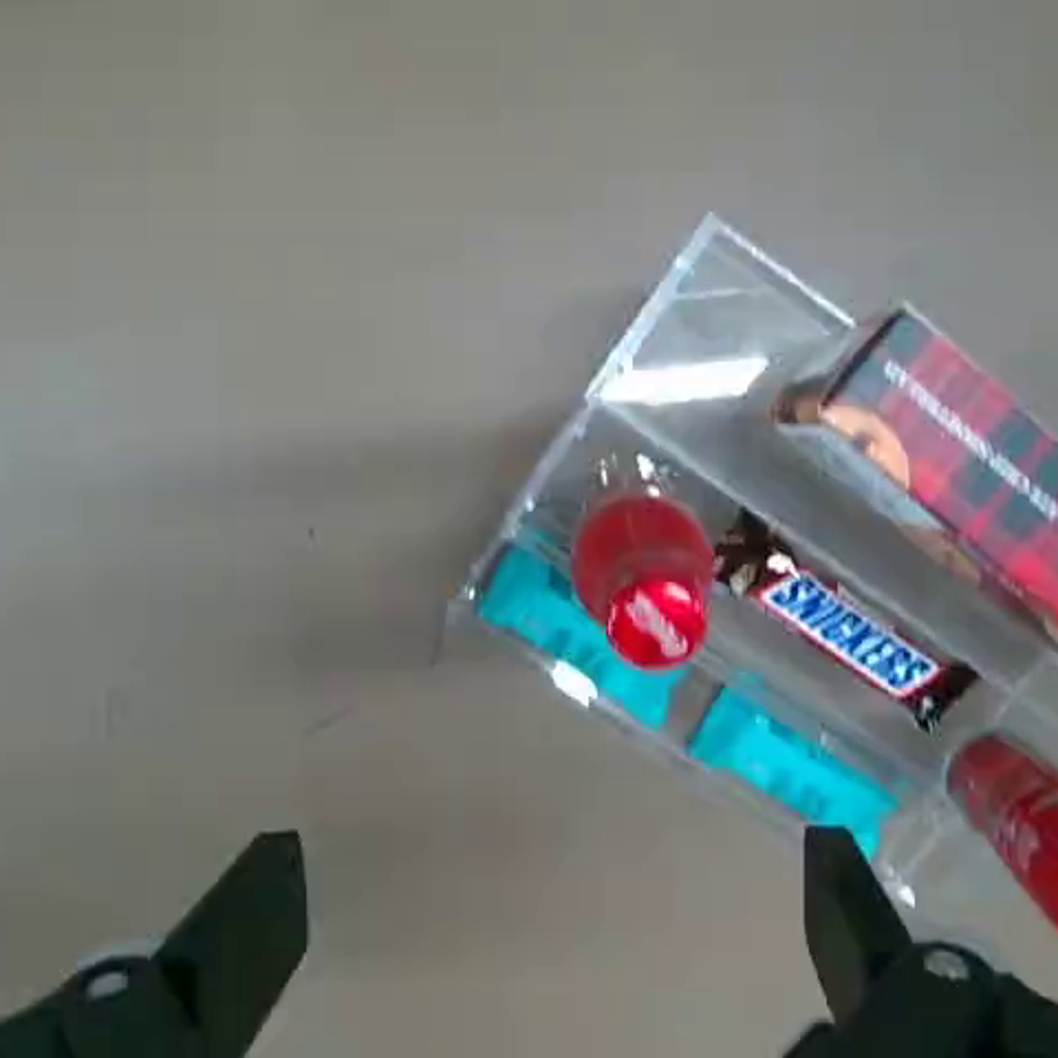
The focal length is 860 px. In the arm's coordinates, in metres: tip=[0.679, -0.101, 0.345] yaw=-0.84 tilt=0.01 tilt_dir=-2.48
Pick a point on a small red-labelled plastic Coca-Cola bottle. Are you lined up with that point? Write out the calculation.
Small red-labelled plastic Coca-Cola bottle: at (642, 556)
Where the gripper would land: (596, 553)
Offset right in the picture: about 0.019 m
Offset up in the picture: about 0.036 m
Picture right, in the arm's axes = (cos(yaw), sin(yaw)) = (cos(-0.84), sin(-0.84)) = (0.667, -0.745)
Picture up, in the arm's axes = (-sin(yaw), cos(yaw)) = (0.745, 0.667)
Move = offset right * picture right + offset up * picture up = 0.019 * (0.667, -0.745) + 0.036 * (0.745, 0.667) = (0.039, 0.010) m
New position = tip + move = (0.679, -0.101) + (0.039, 0.010) = (0.718, -0.091) m
Length of the move = sqrt(0.039^2 + 0.010^2) = 0.040 m
Lined up (within 0.02 m)? 0.040 >= 0.02, so no
